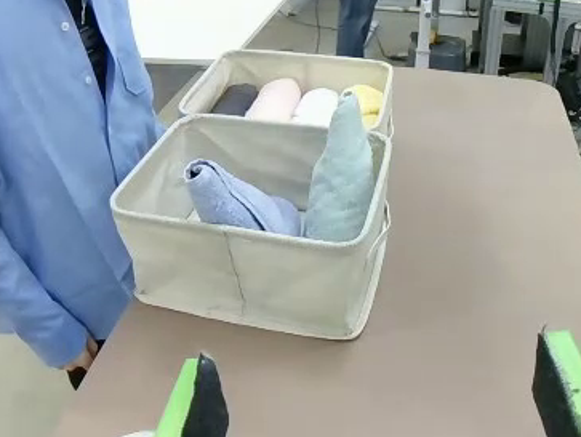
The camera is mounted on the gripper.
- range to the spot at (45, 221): 74.7cm
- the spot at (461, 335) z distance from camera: 62.3cm
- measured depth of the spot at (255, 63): 92.3cm
